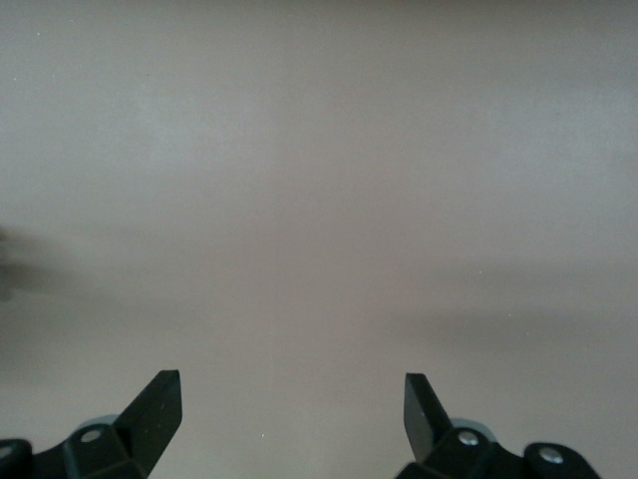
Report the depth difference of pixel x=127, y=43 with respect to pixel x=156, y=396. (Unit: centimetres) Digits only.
40.8
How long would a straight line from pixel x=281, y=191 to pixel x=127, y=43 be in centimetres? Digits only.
29.8
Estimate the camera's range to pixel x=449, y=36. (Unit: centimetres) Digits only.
51.5
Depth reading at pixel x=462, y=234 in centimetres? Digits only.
55.2
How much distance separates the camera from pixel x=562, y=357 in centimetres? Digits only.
57.0
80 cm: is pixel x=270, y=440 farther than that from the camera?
no
